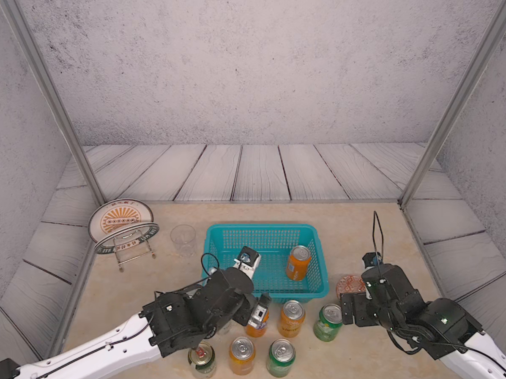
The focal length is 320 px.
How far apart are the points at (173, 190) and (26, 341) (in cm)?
66.7
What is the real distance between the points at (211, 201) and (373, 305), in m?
0.779
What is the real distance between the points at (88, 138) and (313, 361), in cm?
97.9
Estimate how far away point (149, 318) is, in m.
0.472
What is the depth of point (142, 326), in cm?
46.5
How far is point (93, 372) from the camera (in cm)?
42.5
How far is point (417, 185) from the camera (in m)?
1.181
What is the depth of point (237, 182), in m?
1.200
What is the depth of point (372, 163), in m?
1.140
